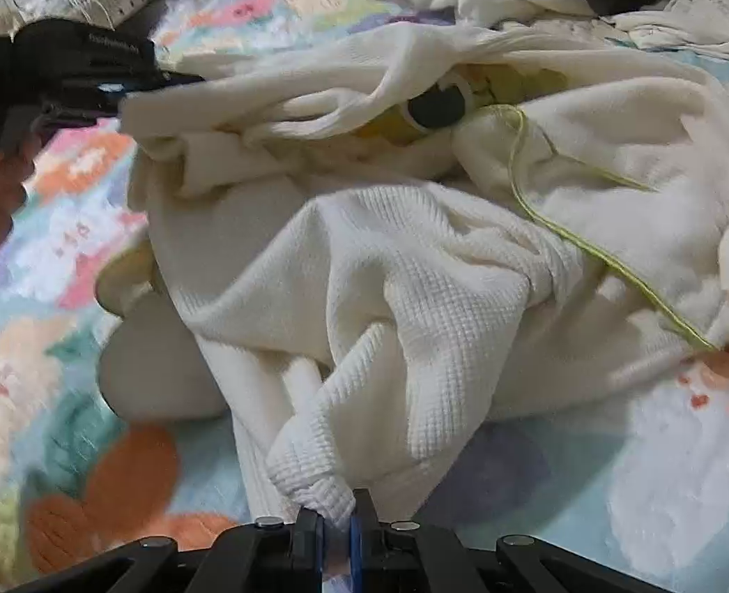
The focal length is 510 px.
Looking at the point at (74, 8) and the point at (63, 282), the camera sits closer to the point at (63, 282).
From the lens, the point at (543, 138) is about 10.0 inches away.
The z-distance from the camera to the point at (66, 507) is 9.8 inches.
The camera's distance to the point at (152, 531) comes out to 8.9 inches.
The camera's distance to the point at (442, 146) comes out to 10.9 inches.
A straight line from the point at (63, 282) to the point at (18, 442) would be 7.3 inches long.
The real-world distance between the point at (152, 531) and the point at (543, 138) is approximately 11.1 inches.
